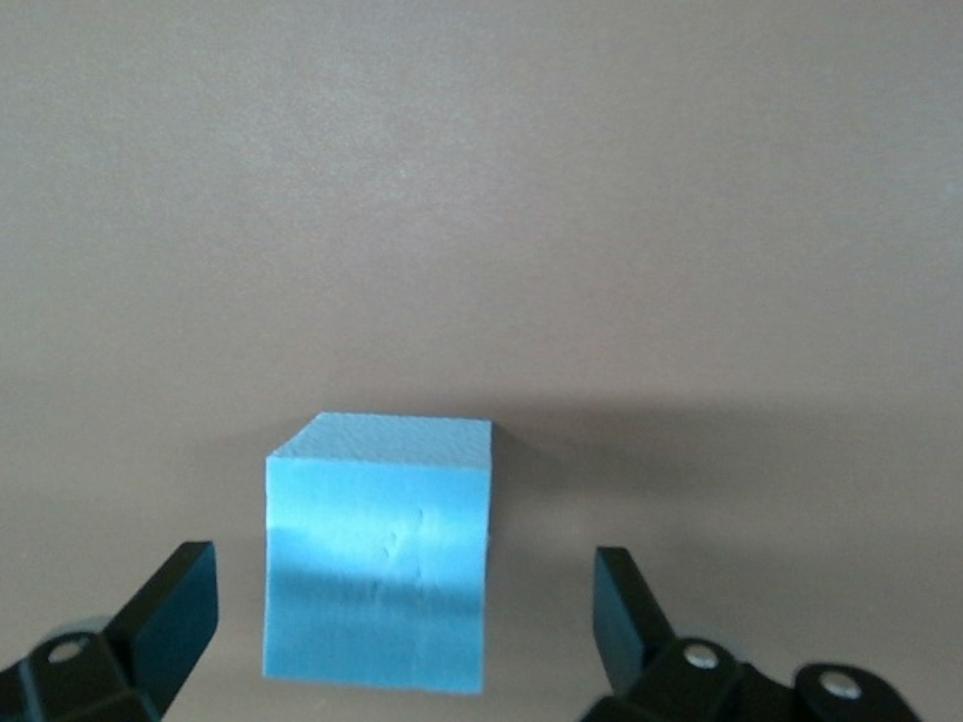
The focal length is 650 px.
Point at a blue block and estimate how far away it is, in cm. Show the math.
Position in the image: (376, 496)
Edges: (268, 547), (484, 556)
Size in the image = sqrt((484 - 268)^2 + (556 - 547)^2) = 216 px
Physical size: about 5.4 cm
Distance = focal length * physical size / size in the image = 650 * 5.4 / 216 = 16.3 cm
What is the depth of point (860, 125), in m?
0.205
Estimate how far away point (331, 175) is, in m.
0.217
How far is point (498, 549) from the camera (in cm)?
22.2
